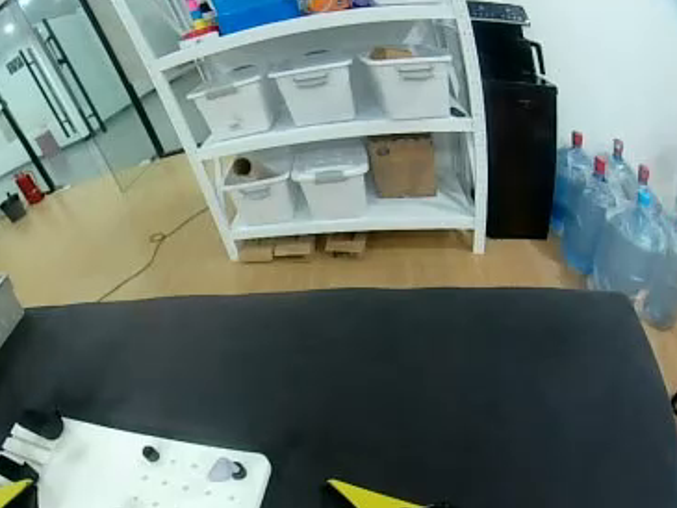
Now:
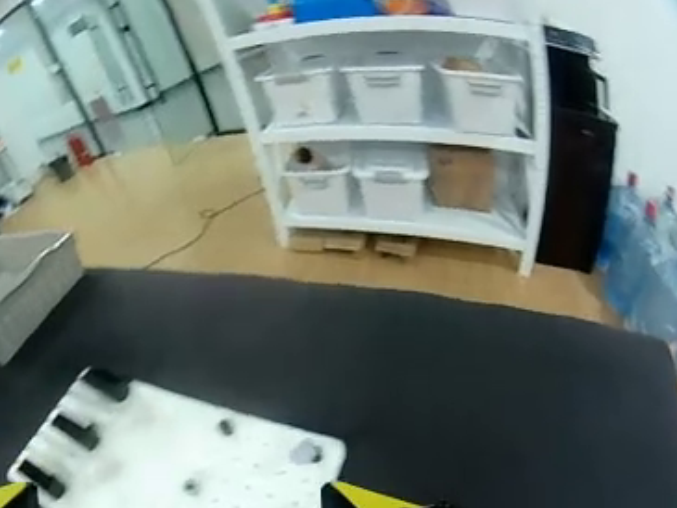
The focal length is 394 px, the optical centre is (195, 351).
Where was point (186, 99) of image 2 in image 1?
[128, 125]
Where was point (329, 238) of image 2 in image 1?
[278, 245]
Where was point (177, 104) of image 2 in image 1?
[119, 131]
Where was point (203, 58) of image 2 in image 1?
[140, 82]
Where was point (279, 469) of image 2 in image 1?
[205, 490]
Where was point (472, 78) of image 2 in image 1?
[401, 65]
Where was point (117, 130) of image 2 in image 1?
[64, 164]
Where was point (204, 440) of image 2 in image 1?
[133, 468]
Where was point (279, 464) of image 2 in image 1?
[205, 484]
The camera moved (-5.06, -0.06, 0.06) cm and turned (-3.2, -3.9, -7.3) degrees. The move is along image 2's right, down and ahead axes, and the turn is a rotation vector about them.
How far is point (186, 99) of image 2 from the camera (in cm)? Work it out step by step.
Match in image 1: (128, 125)
Lens distortion: too large to triangulate
Estimated depth ≈ 314.5 cm
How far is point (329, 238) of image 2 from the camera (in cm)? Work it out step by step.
Match in image 1: (278, 245)
Lens distortion: too large to triangulate
Estimated depth ≈ 164.6 cm
